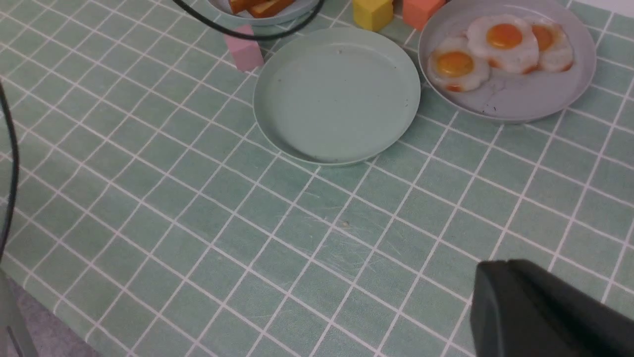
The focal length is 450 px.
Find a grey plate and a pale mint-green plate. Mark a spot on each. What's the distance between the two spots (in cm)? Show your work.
Grey plate: at (516, 98), depth ~ 48.7 cm
Pale mint-green plate: at (338, 93), depth ~ 52.2 cm
Difference in the image plane ~ 19.2 cm
Depth difference = 52.2 - 48.7 = 3.5 cm
Straight-line distance = sqrt(difference in the image plane**2 + depth difference**2) = sqrt(19.2**2 + 3.5**2) = 19.5 cm
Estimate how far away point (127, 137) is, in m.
0.536
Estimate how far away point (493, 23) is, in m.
0.529
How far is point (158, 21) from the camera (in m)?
0.619
